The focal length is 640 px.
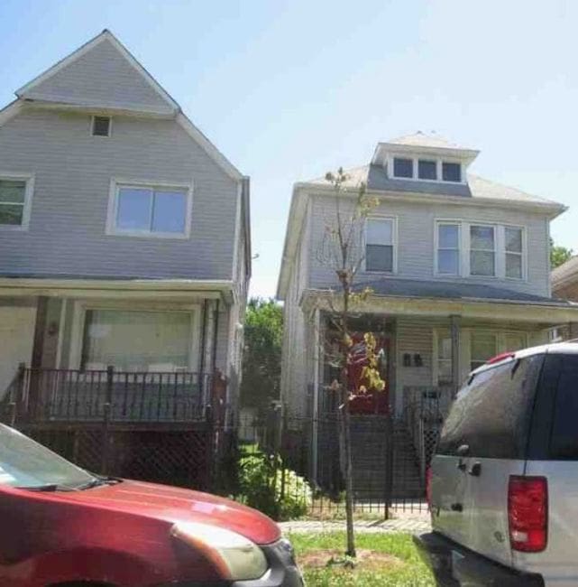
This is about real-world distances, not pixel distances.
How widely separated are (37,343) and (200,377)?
3751mm

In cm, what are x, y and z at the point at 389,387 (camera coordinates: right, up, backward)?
(254, -240, -1630)

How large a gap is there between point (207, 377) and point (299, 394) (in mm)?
6505

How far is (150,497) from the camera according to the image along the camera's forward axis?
3693 millimetres

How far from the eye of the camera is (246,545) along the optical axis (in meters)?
3.37

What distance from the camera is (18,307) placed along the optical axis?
1386cm

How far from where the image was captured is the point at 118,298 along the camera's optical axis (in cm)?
1318

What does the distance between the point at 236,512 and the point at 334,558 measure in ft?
10.9

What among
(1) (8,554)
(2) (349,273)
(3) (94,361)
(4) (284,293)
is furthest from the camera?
(4) (284,293)

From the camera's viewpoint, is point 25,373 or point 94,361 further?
point 94,361

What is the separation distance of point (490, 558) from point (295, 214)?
1516cm

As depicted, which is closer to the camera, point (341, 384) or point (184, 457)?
point (341, 384)

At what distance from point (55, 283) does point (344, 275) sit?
23.9 ft

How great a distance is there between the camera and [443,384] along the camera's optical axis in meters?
16.4

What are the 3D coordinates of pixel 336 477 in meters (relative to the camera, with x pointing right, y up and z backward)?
(0.98, -3.76, -13.15)

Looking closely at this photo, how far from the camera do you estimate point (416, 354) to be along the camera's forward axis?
1641 centimetres

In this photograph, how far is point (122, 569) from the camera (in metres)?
3.02

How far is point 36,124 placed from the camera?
14609 mm

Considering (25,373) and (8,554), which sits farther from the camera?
(25,373)

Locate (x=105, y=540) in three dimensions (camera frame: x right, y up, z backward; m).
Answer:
(-0.88, -1.18, -3.07)

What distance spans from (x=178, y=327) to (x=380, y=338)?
5.17 m

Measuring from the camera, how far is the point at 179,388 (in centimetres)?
1284

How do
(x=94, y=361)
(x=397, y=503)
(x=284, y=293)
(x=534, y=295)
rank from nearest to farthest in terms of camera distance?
(x=397, y=503) < (x=94, y=361) < (x=534, y=295) < (x=284, y=293)
